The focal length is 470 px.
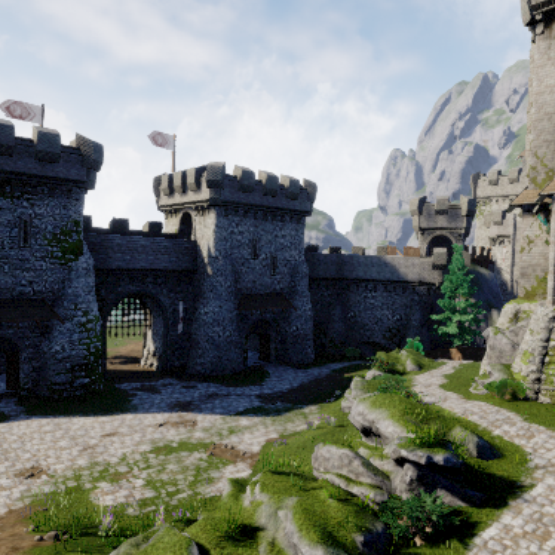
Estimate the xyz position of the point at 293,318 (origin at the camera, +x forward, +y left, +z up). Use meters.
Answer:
(44.80, -1.68, -3.89)

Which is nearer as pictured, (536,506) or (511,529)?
(511,529)

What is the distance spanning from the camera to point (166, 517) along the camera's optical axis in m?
17.1

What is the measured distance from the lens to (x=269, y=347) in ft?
147

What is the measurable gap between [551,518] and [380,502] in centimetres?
449

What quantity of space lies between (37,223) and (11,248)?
2209mm

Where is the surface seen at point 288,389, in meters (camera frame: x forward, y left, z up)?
(35.08, -0.99, -8.29)

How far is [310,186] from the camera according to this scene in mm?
45463

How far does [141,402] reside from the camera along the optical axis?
1245 inches

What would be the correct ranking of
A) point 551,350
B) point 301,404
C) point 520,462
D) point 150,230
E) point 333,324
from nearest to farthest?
1. point 520,462
2. point 551,350
3. point 301,404
4. point 150,230
5. point 333,324

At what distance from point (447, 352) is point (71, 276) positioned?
3063 cm

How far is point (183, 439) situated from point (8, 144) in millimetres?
20624

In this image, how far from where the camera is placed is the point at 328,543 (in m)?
10.3

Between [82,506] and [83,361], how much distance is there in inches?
684

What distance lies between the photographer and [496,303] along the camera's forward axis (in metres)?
47.7

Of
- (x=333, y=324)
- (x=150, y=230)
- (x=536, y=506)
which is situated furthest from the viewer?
(x=333, y=324)

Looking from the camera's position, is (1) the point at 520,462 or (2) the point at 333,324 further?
(2) the point at 333,324

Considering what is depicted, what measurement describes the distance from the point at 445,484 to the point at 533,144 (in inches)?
853

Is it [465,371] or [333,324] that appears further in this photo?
[333,324]

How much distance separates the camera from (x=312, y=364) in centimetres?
4410

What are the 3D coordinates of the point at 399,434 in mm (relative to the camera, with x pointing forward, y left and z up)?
(15279, -4092, -5188)

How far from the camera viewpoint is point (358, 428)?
20172mm

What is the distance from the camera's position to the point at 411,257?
4738cm
